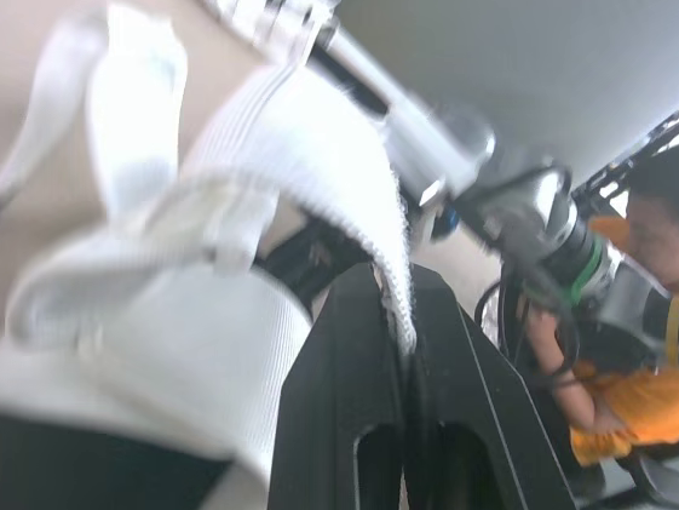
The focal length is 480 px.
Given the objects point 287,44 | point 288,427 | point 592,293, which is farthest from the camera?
point 287,44

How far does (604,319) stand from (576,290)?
0.04m

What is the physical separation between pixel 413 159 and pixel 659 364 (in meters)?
0.28

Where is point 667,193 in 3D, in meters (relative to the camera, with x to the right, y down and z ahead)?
(0.601, -0.113, 0.856)

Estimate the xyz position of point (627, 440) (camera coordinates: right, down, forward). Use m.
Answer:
(0.581, 0.373, 0.938)

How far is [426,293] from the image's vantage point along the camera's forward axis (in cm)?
7.2

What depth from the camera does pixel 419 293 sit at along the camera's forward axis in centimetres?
7.2

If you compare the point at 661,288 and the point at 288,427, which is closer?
the point at 288,427

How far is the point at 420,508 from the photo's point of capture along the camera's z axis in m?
0.06

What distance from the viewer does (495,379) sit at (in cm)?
6.2

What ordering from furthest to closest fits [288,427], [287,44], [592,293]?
[287,44]
[592,293]
[288,427]

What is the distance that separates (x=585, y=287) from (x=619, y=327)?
47 mm

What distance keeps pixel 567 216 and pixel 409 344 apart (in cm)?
28.3

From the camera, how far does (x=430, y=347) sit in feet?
0.21

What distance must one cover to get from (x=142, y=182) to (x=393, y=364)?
142 mm

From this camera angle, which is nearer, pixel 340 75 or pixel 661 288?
pixel 661 288

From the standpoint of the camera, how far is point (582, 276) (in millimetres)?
342

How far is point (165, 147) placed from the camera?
186mm

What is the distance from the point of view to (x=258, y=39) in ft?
1.58

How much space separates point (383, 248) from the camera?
69 millimetres

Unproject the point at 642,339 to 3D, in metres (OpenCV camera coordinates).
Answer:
(0.232, 0.065, 0.357)

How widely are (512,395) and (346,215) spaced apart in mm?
33
